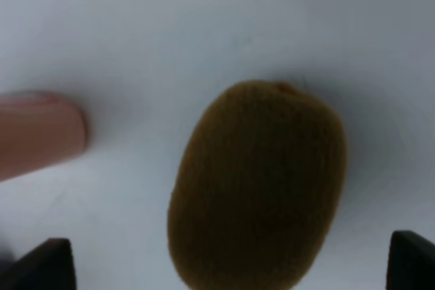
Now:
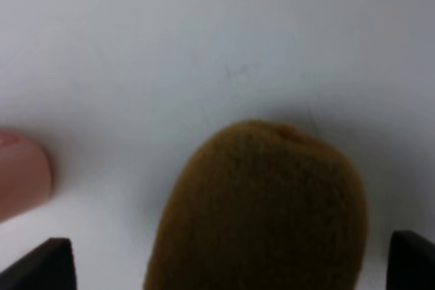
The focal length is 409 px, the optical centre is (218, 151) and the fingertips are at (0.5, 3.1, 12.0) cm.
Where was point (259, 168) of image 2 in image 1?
[262, 111]
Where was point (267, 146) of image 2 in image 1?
[268, 94]
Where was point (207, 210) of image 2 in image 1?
[222, 144]
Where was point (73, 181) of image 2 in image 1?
[105, 136]
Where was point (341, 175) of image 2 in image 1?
[326, 117]
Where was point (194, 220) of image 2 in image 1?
[211, 154]
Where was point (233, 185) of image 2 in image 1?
[242, 124]
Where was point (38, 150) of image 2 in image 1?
[75, 109]
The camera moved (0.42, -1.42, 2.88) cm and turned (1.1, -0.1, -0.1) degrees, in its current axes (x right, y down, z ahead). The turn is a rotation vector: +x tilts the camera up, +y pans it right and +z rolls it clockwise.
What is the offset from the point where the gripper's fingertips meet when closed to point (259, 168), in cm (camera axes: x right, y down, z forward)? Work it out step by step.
Same point in image 1: (262, 111)
Lens distortion: small
Without the rotation = (262, 111) rotated by (-1.1, 0.1, 0.1) degrees = (263, 119)
Parallax in y = 119 - 168 = -49 px
Pixels from centre = 119 - 151 = -32 px
Depth = (focal length * move down - pixels from centre * move ahead) / parallax = (409 * (-1.42) - (-32) * 2.88) / (-49) = (-580.78 - (-92.16)) / (-49) = -488.62 / (-49) = 10.0 cm
Right of the camera = (x - centre x) * depth / focal length = (259 - 218) * 10.0 / 409 = 1.0 cm
Down from the camera = (y - centre y) * depth / focal length = (168 - 151) * 10.0 / 409 = 0.4 cm
From the fingertips = (right, down, depth) - fingertips = (1.0, 0.4, 10.0) - (0.5, 3.1, 12.0) = (0.5, -2.7, -2.0) cm
Between the fingers? no
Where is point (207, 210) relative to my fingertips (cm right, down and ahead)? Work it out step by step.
Same point in image 1: (222, 144)
Lens distortion: small
Without the rotation = (222, 144) rotated by (-1.1, 0.1, 0.1) degrees = (223, 152)
Parallax in y = 152 - 210 = -58 px
Pixels from centre = 152 - 151 = 1 px
Depth = (focal length * move down - pixels from centre * move ahead) / parallax = (409 * (-1.42) - 1 * 2.88) / (-58) = (-580.78 - 2.88) / (-58) = -583.66 / (-58) = 10.1 cm
Right of the camera = (x - centre x) * depth / focal length = (207 - 218) * 10.1 / 409 = -0.3 cm
Down from the camera = (y - centre y) * depth / focal length = (210 - 151) * 10.1 / 409 = 1.5 cm
From the fingertips = (right, down, depth) - fingertips = (-0.3, 1.5, 10.1) - (0.5, 3.1, 12.0) = (-0.8, -1.6, -1.9) cm
Between the fingers? no
